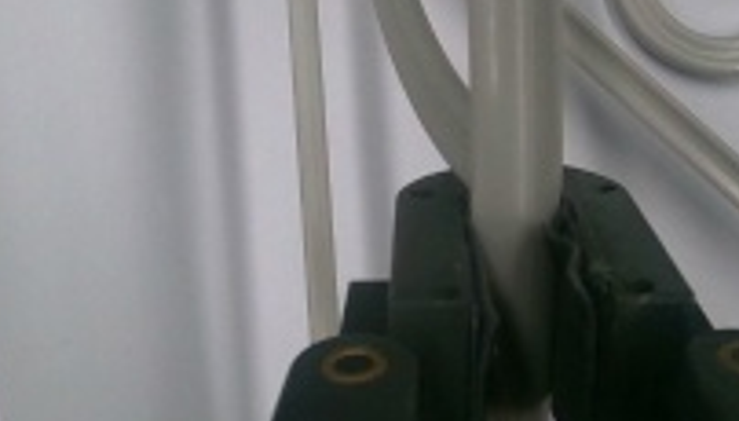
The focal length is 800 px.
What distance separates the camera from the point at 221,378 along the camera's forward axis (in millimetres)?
217

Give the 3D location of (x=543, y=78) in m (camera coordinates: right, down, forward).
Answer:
(0.022, -0.017, 0.100)

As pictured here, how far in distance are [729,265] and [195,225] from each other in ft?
0.492

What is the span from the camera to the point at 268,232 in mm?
219

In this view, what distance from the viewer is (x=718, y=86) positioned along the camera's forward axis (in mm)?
223

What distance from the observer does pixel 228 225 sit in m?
0.219

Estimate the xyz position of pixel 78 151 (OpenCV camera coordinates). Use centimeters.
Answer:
(-7.7, -1.6, 21.9)

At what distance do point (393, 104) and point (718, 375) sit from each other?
16.2 cm

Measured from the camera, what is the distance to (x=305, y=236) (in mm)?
219

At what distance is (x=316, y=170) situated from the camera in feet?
0.721

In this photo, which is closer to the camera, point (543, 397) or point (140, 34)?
point (543, 397)

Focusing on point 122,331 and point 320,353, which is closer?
point 320,353

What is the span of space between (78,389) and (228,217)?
5.9cm

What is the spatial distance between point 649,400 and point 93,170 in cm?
17.6

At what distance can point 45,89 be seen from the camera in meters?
0.219

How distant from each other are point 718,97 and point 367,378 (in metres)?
0.190

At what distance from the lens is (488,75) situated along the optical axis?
10.1cm

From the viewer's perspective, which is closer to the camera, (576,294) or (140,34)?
(576,294)

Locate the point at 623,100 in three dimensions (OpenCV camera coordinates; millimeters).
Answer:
(68, -29, 205)

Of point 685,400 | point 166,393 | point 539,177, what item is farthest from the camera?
point 166,393

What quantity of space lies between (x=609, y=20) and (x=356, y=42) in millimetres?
73

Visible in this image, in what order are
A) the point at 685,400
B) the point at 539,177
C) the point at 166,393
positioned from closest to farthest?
1. the point at 685,400
2. the point at 539,177
3. the point at 166,393

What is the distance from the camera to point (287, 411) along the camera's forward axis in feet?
0.217
